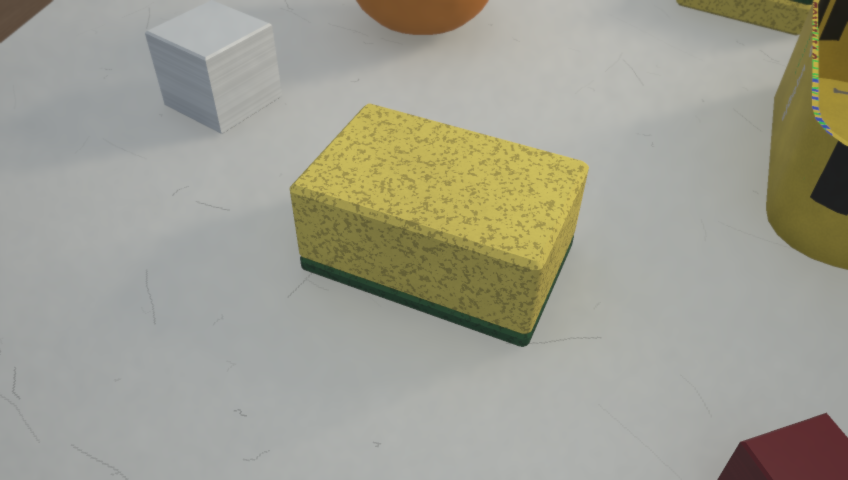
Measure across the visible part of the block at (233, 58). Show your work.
Actual span ~ 5.8 cm
Edges: (161, 93), (273, 39)
Span in the image = sqrt((273 - 161)**2 + (93 - 39)**2) = 124 px
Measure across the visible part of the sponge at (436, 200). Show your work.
Actual span ~ 6.7 cm
Edges: (400, 303), (462, 128)
Span in the image = sqrt((462 - 400)**2 + (303 - 128)**2) = 186 px
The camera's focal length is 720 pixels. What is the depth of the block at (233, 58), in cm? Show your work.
Depth = focal length * actual span / span in the image = 720 * 5.8 / 124 = 33.7 cm
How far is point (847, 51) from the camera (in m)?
0.352
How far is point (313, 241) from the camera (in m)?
0.253
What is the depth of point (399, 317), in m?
0.252
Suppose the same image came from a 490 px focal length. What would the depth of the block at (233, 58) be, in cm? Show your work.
Depth = focal length * actual span / span in the image = 490 * 5.8 / 124 = 22.9 cm
